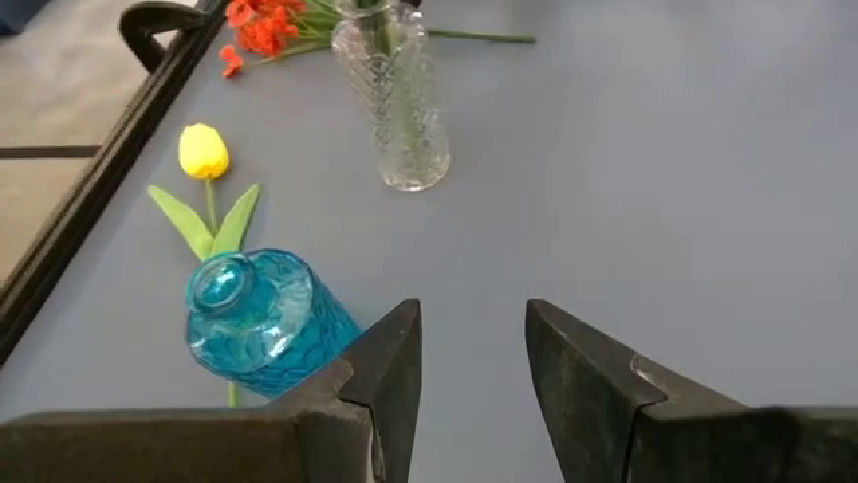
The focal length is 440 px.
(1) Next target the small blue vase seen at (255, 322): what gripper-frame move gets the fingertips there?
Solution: Left 8.6 cm, then down 3.8 cm, then forward 6.5 cm
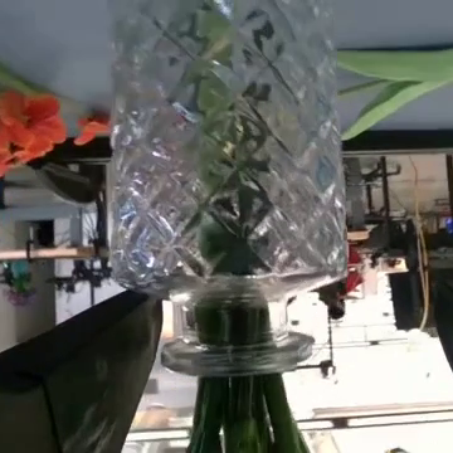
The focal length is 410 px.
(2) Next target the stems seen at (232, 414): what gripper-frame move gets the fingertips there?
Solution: Left 1.7 cm, then down 1.3 cm, then back 2.8 cm
